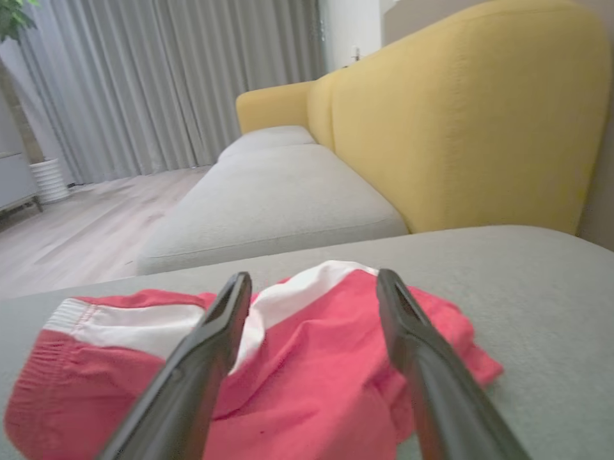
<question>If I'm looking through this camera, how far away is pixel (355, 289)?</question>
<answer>25.1 centimeters</answer>
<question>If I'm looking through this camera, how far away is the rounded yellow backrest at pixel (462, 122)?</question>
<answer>52.2 centimeters</answer>
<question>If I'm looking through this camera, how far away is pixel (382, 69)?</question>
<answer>80.1 centimeters</answer>
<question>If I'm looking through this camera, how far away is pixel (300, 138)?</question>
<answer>189.4 centimeters</answer>
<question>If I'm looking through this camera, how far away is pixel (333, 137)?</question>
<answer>162.2 centimeters</answer>
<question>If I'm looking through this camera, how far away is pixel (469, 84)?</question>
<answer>50.2 centimeters</answer>
